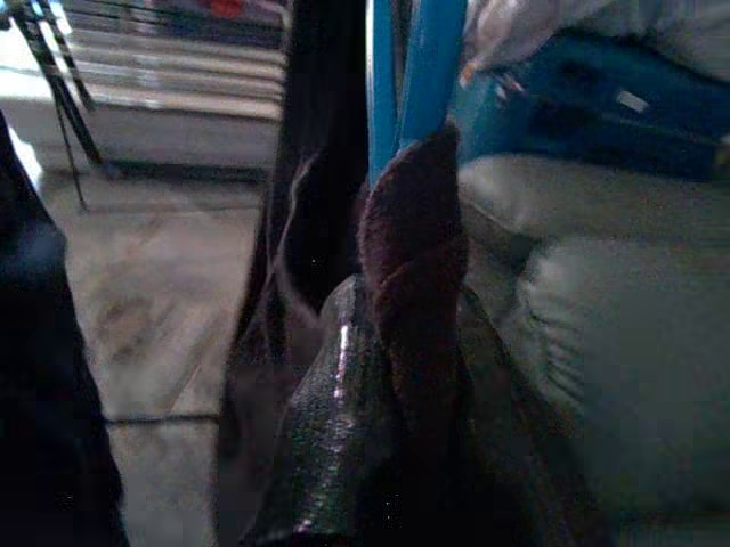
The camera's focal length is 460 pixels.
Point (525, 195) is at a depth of 22 inches.
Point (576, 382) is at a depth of 14 inches.
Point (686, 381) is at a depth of 14 inches.
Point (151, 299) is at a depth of 40 inches.
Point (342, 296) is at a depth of 3 inches.
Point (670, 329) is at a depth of 14 inches.
